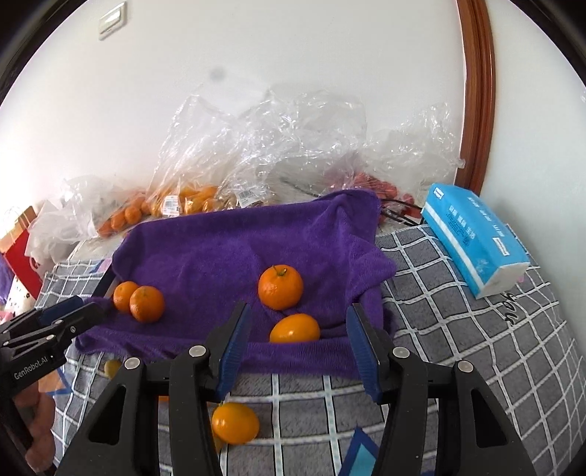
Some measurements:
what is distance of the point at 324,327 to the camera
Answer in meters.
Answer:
0.189
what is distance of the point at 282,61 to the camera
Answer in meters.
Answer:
0.330
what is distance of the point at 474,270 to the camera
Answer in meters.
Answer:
0.186
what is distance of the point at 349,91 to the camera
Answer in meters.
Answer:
0.363
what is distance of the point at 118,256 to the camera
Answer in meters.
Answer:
0.261
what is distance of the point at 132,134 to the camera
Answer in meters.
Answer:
0.388
